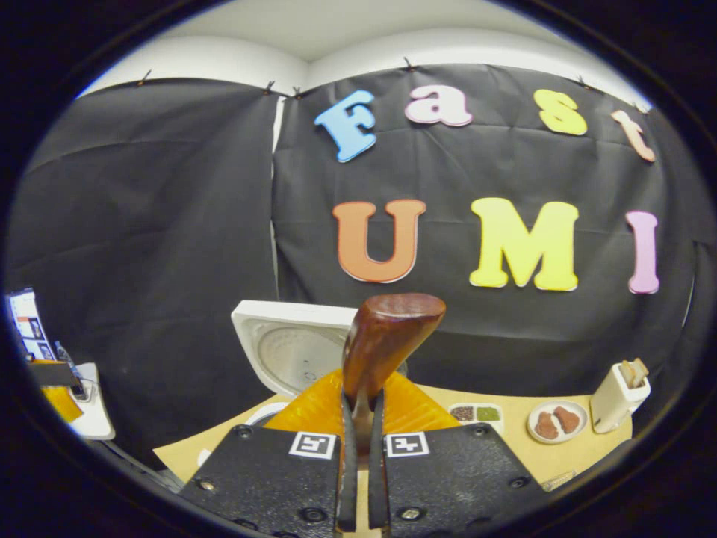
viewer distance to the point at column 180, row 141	0.750 m
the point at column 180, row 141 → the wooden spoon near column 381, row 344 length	1.317 m
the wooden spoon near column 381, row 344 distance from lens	0.081 m
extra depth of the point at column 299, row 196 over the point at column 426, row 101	0.263 m
